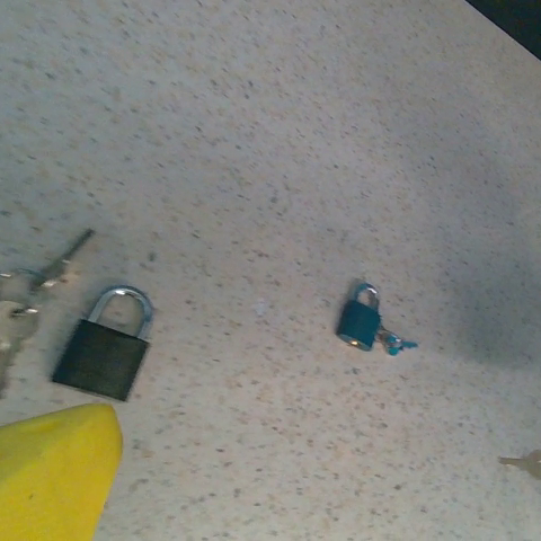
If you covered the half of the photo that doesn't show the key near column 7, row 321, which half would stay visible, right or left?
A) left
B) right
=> A
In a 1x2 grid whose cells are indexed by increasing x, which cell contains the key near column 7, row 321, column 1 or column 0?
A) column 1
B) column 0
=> B
